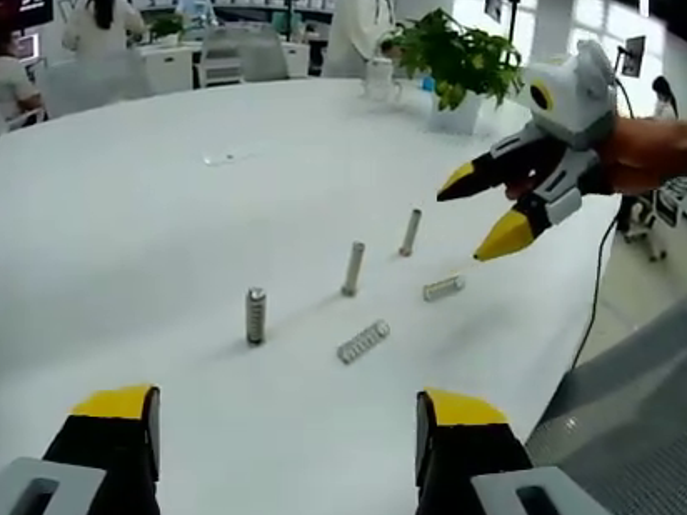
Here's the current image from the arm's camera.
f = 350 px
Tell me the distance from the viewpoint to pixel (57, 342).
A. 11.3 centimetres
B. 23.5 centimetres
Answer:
B.
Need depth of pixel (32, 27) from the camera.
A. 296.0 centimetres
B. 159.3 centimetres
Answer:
B.
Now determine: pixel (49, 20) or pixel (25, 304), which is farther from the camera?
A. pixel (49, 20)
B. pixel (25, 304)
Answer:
A.
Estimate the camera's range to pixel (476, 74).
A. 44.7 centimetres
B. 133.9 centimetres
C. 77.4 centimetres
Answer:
C.
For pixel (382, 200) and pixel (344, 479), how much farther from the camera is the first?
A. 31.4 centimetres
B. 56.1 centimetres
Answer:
A.
